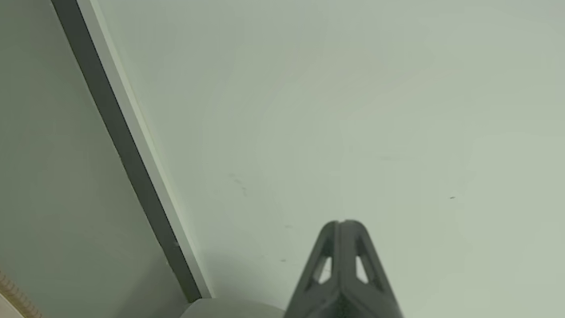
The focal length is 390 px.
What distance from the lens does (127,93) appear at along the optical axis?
684 millimetres

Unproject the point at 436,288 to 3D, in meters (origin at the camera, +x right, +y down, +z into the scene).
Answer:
(0.315, 0.261, 0.736)

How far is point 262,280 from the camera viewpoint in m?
0.799

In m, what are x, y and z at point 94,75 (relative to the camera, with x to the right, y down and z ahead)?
(-0.291, -0.128, 0.677)

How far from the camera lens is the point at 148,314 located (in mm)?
797

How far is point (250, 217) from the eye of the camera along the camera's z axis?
0.743 meters

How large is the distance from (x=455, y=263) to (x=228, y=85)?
0.527 m

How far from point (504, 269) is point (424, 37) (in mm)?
466

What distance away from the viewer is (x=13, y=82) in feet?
1.981

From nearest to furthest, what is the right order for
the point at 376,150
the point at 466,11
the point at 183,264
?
the point at 466,11 → the point at 376,150 → the point at 183,264

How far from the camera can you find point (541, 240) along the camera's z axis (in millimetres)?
654

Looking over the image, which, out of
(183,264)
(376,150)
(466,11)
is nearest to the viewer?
(466,11)

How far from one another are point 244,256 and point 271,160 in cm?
21.8

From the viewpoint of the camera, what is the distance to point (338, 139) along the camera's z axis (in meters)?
0.656

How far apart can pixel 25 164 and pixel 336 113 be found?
459 mm

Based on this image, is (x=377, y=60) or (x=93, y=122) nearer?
(x=377, y=60)

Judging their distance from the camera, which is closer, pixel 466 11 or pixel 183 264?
pixel 466 11

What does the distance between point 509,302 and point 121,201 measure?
0.802 metres

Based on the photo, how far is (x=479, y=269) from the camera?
2.303 ft

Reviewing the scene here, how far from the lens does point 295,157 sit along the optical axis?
681mm

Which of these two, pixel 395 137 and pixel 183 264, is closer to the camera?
pixel 395 137

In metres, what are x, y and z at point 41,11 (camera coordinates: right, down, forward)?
(-0.358, -0.218, 0.663)

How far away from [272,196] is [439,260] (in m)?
0.347
